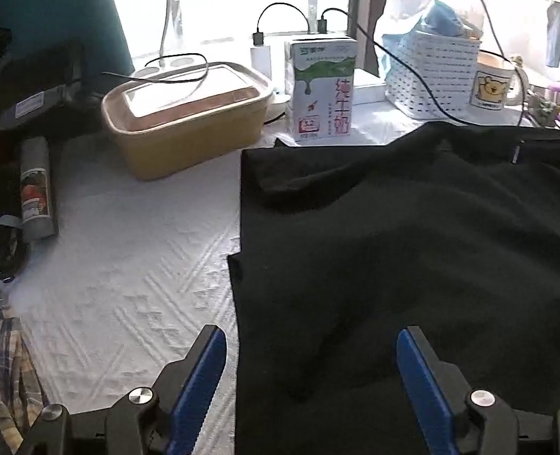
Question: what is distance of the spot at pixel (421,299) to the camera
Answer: 6.9 in

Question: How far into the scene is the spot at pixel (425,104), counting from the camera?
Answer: 13.8 in

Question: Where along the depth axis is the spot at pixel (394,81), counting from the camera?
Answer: 14.7 in

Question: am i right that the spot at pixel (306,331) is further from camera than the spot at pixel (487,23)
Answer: no

